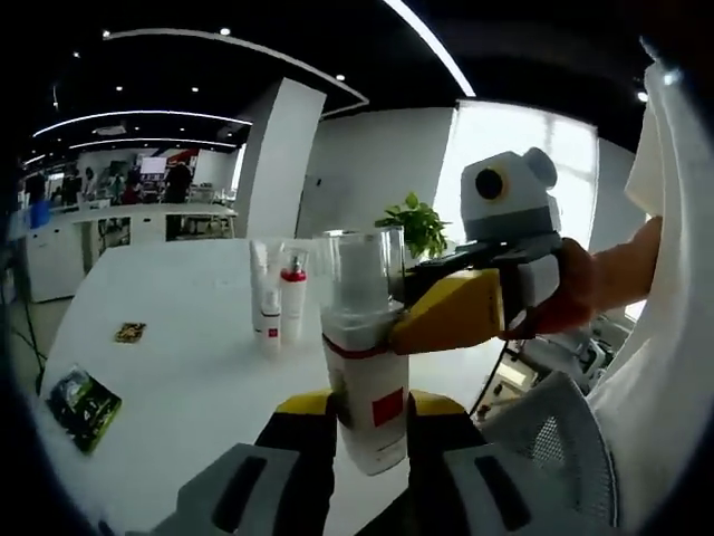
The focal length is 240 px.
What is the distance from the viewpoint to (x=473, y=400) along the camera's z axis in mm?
338

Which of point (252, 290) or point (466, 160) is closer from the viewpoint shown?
point (252, 290)

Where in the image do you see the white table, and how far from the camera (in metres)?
[179,369], 0.246 metres

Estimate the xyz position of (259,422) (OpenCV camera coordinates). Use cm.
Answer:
(-13.0, 16.8, 22.5)

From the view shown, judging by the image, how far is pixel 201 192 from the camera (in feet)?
10.58

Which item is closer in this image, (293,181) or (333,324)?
(333,324)

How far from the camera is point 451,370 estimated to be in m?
0.42

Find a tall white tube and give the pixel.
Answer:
(260,288)

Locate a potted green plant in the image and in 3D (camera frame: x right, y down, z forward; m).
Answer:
(415,223), at (0.224, -0.277, 1.072)

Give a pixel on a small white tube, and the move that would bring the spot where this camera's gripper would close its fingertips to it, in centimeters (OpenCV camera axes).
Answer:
(271, 324), offset (-14.2, 1.2, 20.5)

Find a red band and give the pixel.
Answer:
(293, 275)

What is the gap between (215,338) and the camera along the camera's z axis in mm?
340

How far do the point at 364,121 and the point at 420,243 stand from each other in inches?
108.82

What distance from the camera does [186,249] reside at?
0.72m

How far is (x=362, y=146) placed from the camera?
2853 millimetres

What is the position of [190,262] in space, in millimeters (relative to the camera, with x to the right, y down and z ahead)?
(-587, -66, 615)

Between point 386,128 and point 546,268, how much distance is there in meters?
3.25

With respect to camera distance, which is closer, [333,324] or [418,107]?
[333,324]

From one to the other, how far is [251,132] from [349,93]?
1.39m

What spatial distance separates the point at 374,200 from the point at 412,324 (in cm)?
294.1

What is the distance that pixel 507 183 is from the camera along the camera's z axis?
0.460 feet

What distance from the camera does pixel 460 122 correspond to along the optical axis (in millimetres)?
2089

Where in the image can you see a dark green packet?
[80, 404]
